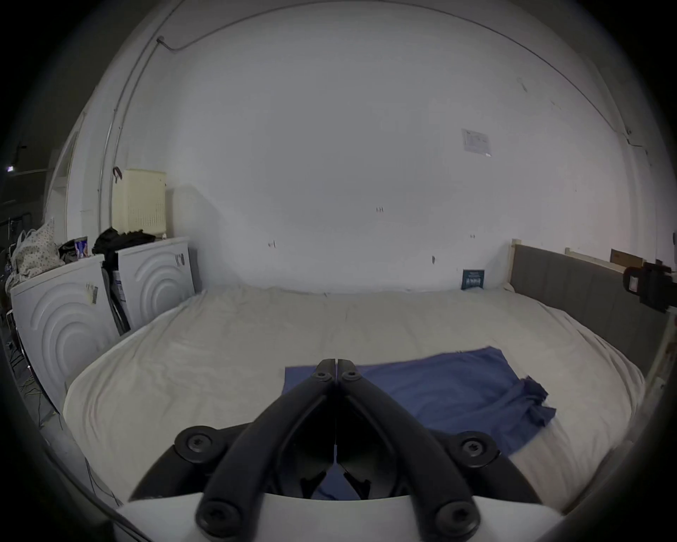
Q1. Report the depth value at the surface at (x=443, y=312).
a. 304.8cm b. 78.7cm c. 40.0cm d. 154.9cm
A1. b

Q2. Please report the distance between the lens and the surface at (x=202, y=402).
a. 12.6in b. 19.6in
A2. a

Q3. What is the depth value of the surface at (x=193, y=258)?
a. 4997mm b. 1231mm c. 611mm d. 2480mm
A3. b

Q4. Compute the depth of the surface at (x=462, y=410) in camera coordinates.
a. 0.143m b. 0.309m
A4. b

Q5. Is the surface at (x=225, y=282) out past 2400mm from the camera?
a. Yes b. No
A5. b

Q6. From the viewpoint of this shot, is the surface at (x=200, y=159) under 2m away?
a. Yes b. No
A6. a

